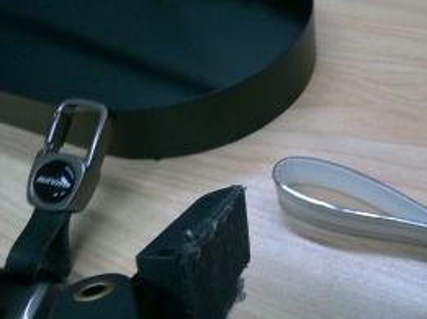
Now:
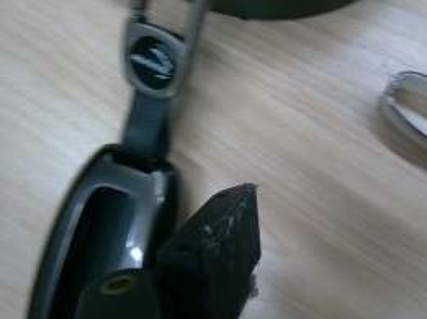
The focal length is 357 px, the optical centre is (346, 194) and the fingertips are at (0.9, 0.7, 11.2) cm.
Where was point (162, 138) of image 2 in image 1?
[55, 253]
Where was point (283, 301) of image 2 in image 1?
out of view
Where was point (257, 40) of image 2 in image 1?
[168, 172]
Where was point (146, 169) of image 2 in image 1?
[28, 282]
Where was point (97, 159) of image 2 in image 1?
out of view
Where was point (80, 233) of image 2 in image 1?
out of view
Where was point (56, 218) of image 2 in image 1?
out of view
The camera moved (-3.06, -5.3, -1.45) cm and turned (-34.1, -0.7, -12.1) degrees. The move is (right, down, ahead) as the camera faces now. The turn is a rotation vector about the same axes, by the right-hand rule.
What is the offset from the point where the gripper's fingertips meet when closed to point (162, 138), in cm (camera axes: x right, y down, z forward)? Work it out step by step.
In image 1: (55, 253)
Lens distortion: small
Without the rotation = (55, 253) rotated by (34.1, 0.7, 12.1) degrees = (39, -43)
Parallax in y = -43 - 138 = -181 px
Pixels from centre = -43 - 194 = -237 px
Depth = (focal length · move down - pixels from centre · move ahead) / parallax = (357 · (-5.3) - (-237) · (-1.45)) / (-181) = (-1892.1 - 343.65) / (-181) = -2235.75 / (-181) = 12.4 cm
Right of the camera = (x - centre x) · depth / focal length = (162 - 346) · 12.4 / 357 = -6.4 cm
Down from the camera = (y - centre y) · depth / focal length = (138 - 194) · 12.4 / 357 = -1.9 cm
From the fingertips = (right, down, depth) - fingertips = (-6.4, -1.9, 12.4) - (0.9, 0.7, 11.2) = (-7.3, -2.6, 1.2) cm
Between the fingers? no
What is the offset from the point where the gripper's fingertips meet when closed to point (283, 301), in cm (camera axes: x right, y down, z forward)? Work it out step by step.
In image 1: out of view, so can't triangulate
Estimated depth ≈ 13.9 cm
Right of the camera = (x - centre x) · depth / focal length = (283 - 346) · 13.9 / 357 = -2.5 cm
Down from the camera = (y - centre y) · depth / focal length = (301 - 194) · 13.9 / 357 = 4.2 cm
From the fingertips = (right, down, depth) - fingertips = (-2.5, 4.2, 13.9) - (0.9, 0.7, 11.2) = (-3.4, 3.5, 2.7) cm
Between the fingers? no
